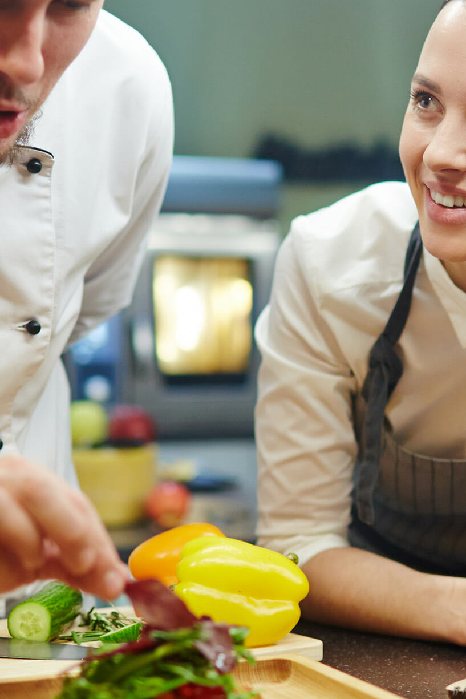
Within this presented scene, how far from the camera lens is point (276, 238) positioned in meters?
3.39

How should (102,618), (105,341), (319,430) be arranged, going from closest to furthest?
(102,618) → (319,430) → (105,341)

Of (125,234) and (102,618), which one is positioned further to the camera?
(125,234)

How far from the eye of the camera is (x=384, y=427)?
1415mm

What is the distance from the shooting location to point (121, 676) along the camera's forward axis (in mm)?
743

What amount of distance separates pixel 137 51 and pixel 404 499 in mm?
730

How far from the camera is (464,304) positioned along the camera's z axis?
53.7 inches

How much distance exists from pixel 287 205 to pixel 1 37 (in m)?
2.69

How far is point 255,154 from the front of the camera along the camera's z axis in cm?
347

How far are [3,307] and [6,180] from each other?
146 millimetres

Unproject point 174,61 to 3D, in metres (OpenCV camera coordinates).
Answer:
(-0.20, -0.97, 3.39)

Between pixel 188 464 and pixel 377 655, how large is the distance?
206 centimetres

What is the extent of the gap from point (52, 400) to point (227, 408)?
6.09ft

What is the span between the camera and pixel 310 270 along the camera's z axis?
54.9 inches

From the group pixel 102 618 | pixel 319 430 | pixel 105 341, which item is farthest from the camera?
pixel 105 341

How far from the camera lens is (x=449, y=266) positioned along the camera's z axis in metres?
1.37

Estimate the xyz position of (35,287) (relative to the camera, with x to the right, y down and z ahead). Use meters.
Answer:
(-0.24, -0.07, 1.20)

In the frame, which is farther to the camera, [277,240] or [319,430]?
[277,240]

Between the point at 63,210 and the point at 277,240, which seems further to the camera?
the point at 277,240

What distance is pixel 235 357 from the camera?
10.9ft

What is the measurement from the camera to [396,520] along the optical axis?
1.48 metres

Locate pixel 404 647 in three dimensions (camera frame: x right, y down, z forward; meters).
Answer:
(0.20, 0.35, 1.18)

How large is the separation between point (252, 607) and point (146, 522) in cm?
187
